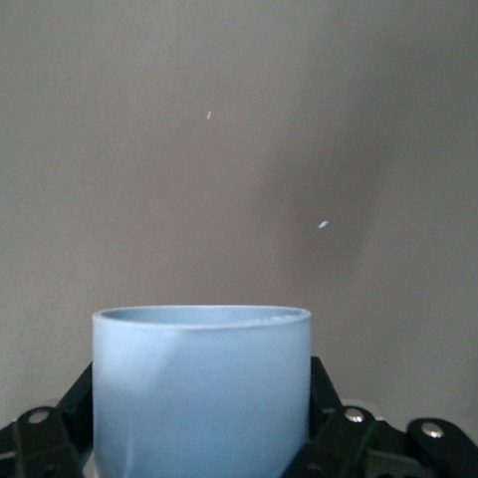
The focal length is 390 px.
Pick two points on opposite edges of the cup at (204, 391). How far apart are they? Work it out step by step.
Physical span ≈ 6.9 cm
Endpoints: (93, 391), (309, 391)
Span in the image = 309 − 93 = 216 px
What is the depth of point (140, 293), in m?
0.380
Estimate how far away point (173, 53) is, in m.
0.365
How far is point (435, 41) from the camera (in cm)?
37.9
